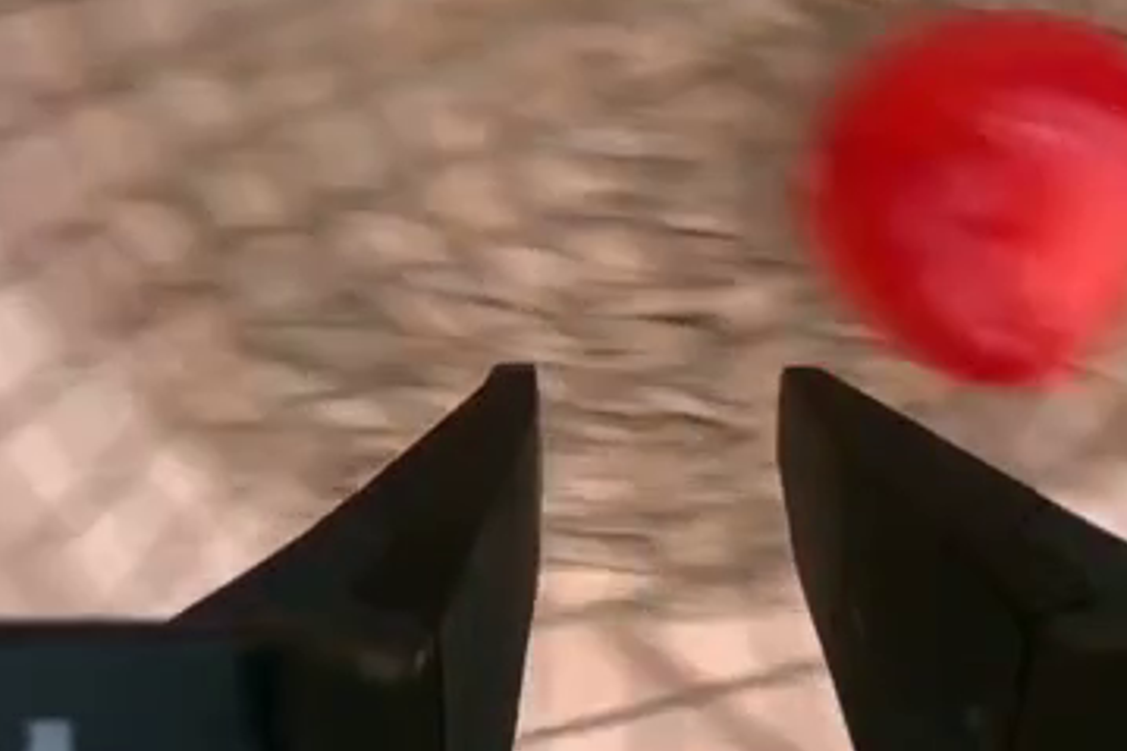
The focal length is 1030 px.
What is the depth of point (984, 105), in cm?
20.4
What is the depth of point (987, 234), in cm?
20.2
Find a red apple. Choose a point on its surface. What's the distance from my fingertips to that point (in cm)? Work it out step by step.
Where the fingertips would meet: at (677, 403), depth ≈ 10.9 cm
Red apple: at (1006, 158), depth ≈ 19.9 cm
Ahead = object depth - fingertip depth = 19.9 - 10.9 = 9.0 cm
Right of the fingertips ≈ 7.3 cm
Down from the fingertips ≈ -3.2 cm
Distance = √(ahead² + right² + down²) = √(9.0² + 7.3² + (-3.2)²) = 12.0 cm
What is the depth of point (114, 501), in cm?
32.6
